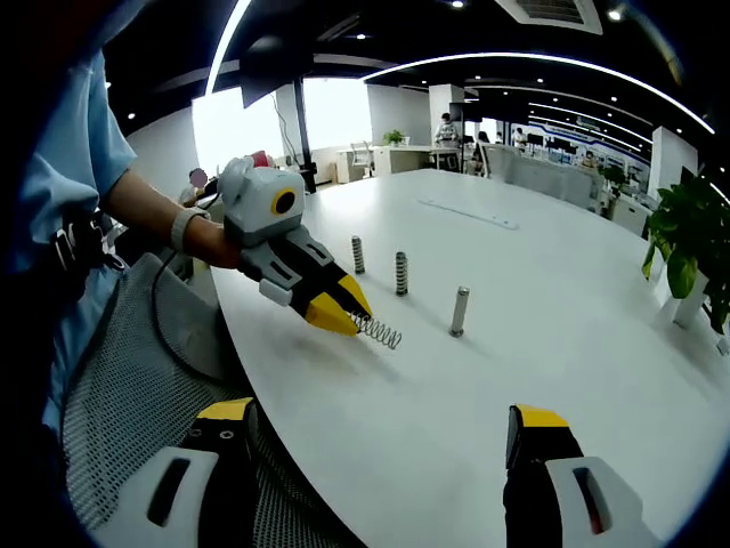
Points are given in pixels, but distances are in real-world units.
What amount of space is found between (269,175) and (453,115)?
3.951m

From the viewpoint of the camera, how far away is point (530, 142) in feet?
11.377

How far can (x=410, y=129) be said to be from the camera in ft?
15.912

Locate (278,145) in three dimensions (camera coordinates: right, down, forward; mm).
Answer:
(-1771, -2663, 3563)

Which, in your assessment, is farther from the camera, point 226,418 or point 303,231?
point 303,231

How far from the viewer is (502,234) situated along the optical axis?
463mm

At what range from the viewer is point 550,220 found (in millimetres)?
546

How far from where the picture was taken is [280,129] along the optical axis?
3405 millimetres

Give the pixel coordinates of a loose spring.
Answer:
(376,329)

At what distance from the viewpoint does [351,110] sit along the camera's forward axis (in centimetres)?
400.7

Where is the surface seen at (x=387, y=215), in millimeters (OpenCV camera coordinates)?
(28, -193, 588)

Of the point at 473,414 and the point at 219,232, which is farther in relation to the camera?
the point at 219,232

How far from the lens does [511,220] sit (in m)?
0.533

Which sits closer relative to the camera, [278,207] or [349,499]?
[349,499]

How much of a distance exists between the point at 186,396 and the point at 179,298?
0.164 meters

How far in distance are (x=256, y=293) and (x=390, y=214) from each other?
1.275 ft

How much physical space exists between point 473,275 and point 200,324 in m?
0.409

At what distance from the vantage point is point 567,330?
0.235 meters
